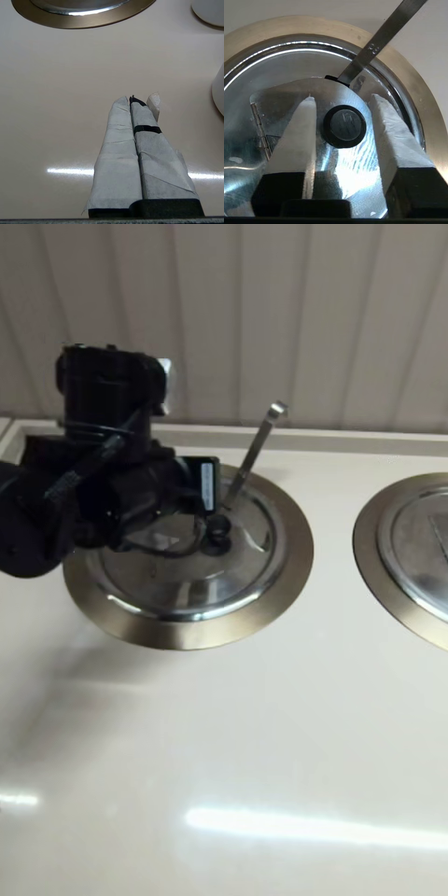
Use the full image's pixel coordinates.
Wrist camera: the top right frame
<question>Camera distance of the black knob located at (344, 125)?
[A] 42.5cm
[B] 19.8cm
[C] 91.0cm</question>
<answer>B</answer>
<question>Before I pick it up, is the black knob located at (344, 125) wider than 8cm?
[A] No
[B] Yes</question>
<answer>A</answer>
